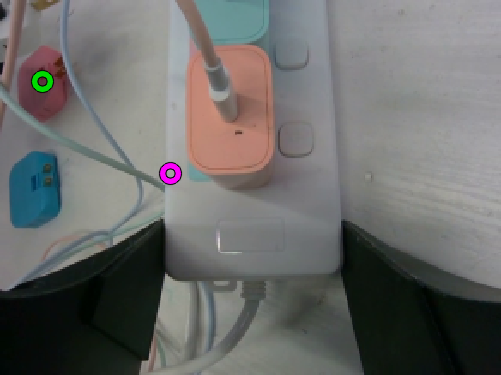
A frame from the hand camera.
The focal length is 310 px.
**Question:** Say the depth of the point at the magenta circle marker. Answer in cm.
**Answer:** ~14.0cm

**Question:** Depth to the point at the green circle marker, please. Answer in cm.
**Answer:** ~28.9cm

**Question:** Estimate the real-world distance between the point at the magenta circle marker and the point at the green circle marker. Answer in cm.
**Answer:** ~24.2cm

